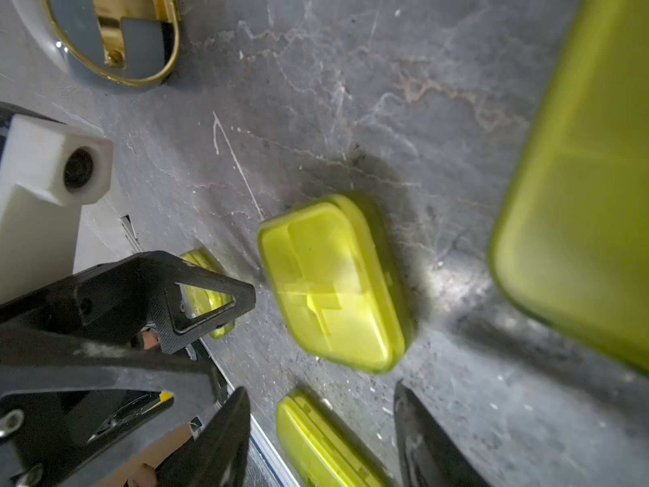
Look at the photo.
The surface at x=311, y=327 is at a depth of 0.13 m.
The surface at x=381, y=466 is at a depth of 0.18 m.
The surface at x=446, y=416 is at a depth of 0.12 m.
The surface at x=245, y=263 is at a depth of 0.21 m.
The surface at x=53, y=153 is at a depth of 0.11 m.
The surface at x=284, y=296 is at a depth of 0.14 m.
